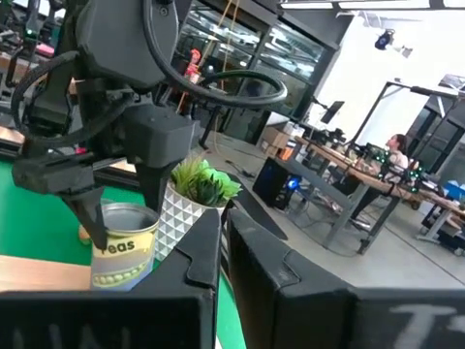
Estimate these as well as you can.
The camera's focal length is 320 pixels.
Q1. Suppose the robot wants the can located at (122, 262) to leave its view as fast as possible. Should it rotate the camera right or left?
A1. right

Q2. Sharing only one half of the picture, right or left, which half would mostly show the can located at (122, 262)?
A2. left

